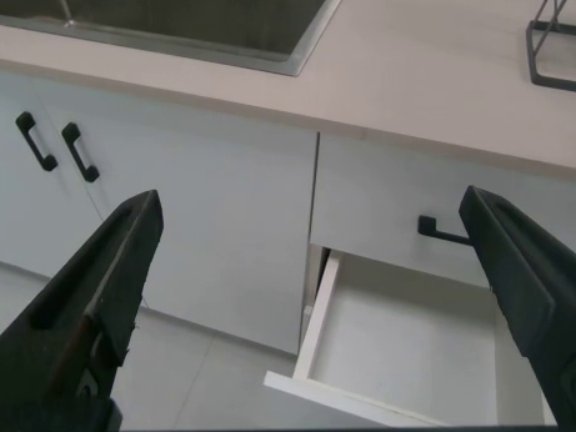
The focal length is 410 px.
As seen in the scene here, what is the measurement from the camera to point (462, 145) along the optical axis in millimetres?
396

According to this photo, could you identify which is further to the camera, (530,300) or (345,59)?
(345,59)

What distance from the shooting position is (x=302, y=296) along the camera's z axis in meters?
0.730

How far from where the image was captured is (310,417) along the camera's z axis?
0.520 meters

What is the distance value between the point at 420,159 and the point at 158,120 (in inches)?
12.12

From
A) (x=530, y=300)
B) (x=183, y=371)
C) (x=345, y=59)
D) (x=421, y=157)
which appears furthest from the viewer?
(x=183, y=371)

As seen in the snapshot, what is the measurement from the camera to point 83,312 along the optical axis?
0.260ft

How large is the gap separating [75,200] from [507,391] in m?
0.754

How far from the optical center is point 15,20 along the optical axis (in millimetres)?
545

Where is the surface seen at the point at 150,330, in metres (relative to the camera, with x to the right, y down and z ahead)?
(-0.364, 0.300, 1.066)

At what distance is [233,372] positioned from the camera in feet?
3.306

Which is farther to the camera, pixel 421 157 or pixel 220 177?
pixel 220 177

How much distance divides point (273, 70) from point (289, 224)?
213 mm

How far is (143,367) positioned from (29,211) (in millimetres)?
470

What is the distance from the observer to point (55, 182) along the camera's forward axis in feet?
2.216

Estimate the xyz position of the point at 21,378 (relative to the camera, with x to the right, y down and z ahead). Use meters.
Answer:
(-0.044, 0.027, 0.066)

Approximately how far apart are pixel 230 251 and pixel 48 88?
34.8 cm

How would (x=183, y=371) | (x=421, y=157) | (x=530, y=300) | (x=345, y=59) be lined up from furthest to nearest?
(x=183, y=371)
(x=345, y=59)
(x=421, y=157)
(x=530, y=300)

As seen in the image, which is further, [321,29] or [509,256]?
[321,29]

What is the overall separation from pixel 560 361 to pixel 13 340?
0.107m

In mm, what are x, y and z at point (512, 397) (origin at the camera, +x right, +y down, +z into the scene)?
(320, 260, 582)

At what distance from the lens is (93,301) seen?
8.2 cm

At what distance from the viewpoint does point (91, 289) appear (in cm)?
8.5
